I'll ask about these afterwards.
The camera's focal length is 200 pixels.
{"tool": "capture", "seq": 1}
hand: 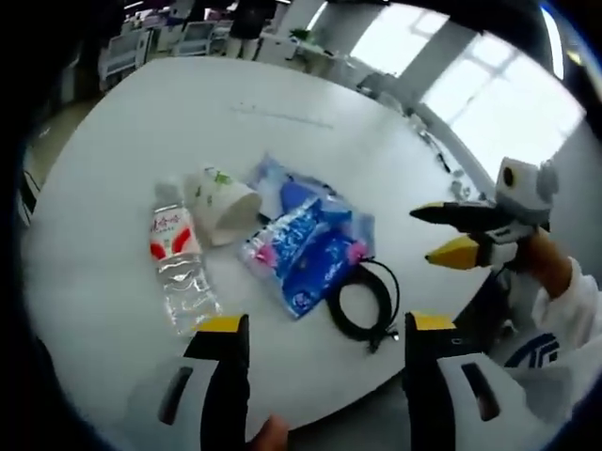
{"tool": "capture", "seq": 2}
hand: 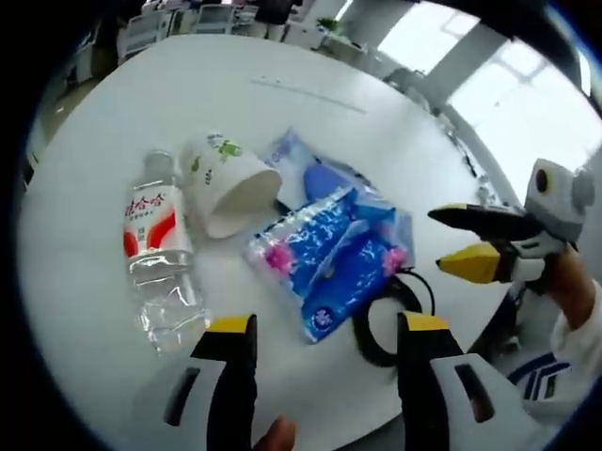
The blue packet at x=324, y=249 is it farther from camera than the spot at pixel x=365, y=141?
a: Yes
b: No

b

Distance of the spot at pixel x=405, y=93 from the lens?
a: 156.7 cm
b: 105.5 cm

a

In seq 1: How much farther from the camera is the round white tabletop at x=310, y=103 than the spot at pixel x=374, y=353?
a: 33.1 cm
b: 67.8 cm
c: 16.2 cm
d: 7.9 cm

a

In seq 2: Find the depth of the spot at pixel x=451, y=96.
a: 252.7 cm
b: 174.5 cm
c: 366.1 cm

b

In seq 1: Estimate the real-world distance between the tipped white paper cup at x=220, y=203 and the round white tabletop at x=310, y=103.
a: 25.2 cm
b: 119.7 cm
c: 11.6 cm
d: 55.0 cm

d

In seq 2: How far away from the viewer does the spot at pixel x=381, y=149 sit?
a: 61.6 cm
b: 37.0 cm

b

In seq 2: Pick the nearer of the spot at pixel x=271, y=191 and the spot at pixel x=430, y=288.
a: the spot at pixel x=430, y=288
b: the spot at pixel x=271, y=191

b

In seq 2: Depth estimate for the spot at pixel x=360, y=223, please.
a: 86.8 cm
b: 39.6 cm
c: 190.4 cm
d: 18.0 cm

d

